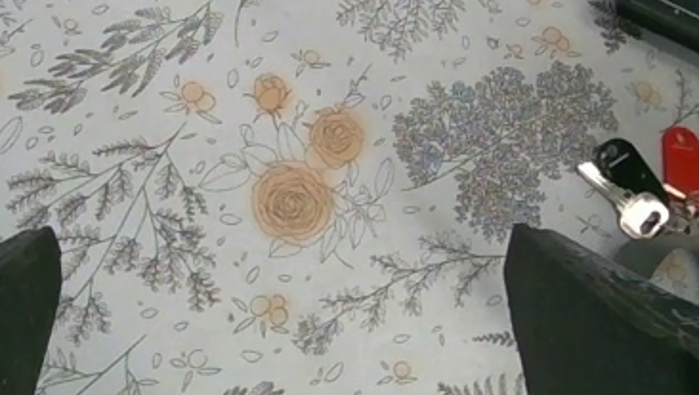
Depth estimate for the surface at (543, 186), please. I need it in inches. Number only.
17.1
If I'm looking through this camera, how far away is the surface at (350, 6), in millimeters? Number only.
429
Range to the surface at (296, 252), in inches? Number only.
15.3
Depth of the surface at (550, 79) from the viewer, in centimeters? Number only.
45.2
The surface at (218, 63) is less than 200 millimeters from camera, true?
nope
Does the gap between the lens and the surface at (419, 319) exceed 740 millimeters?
nope
